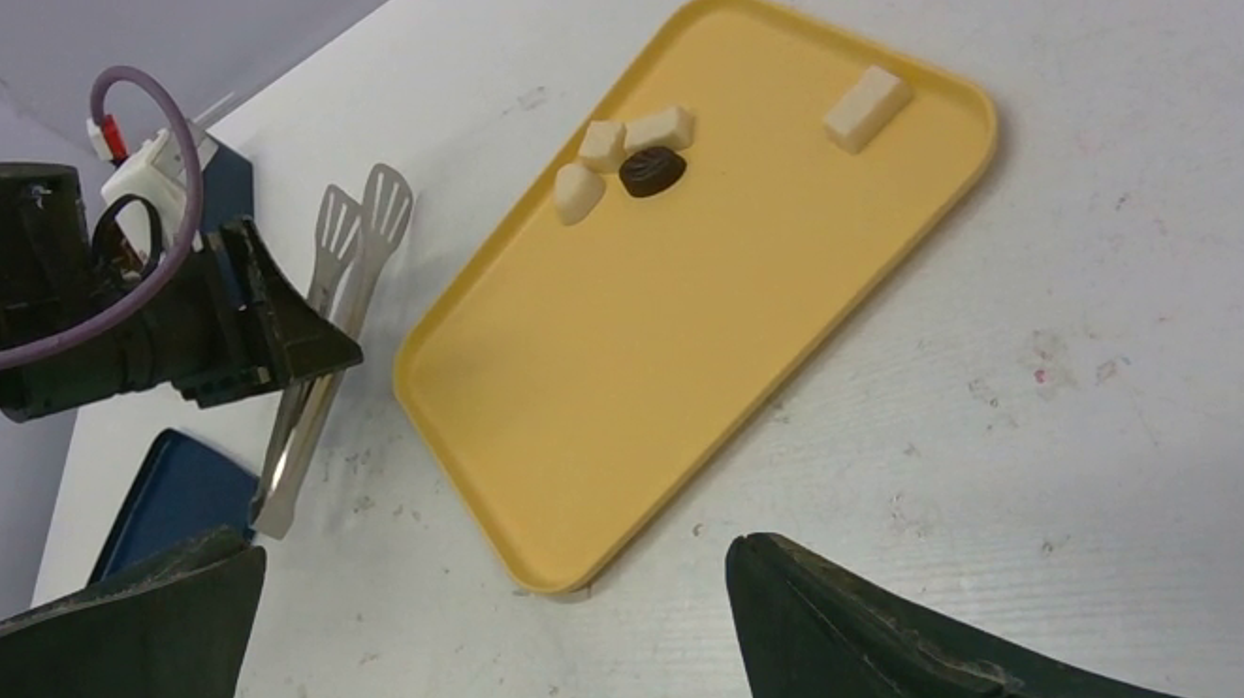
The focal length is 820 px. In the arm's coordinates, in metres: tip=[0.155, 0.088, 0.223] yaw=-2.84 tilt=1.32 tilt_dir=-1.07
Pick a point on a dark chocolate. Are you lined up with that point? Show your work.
Dark chocolate: pixel (653, 168)
Going straight down, the gripper lands at: (850, 665)
Error right in the image ≈ -0.060 m
Error up in the image ≈ 0.264 m
Image right, in the arm's axes = (cos(yaw), sin(yaw)) = (cos(-2.84), sin(-2.84)) = (-0.955, -0.297)
Image up, in the arm's axes = (-sin(yaw), cos(yaw)) = (0.297, -0.955)
Move = error right × image right + error up × image up = -0.060 × (-0.955, -0.297) + 0.264 × (0.297, -0.955) = (0.136, -0.234) m
New position = tip + move = (0.155, 0.088) + (0.136, -0.234) = (0.291, -0.146) m
Length of the move = √(0.136² + (-0.234)²) = 0.271 m
Lined up (within 0.02 m)? 0.271 ≥ 0.02, so no
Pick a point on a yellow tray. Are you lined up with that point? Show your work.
Yellow tray: pixel (620, 328)
Going straight down, the gripper lands at: (850, 665)
Error right in the image ≈ -0.093 m
Error up in the image ≈ 0.182 m
Image right, in the arm's axes = (cos(yaw), sin(yaw)) = (cos(-2.84), sin(-2.84)) = (-0.955, -0.297)
Image up, in the arm's axes = (-sin(yaw), cos(yaw)) = (0.297, -0.955)
Move = error right × image right + error up × image up = -0.093 × (-0.955, -0.297) + 0.182 × (0.297, -0.955) = (0.143, -0.146) m
New position = tip + move = (0.155, 0.088) + (0.143, -0.146) = (0.298, -0.058) m
Length of the move = √(0.143² + (-0.146)²) = 0.204 m
Lined up (within 0.02 m)? 0.204 ≥ 0.02, so no
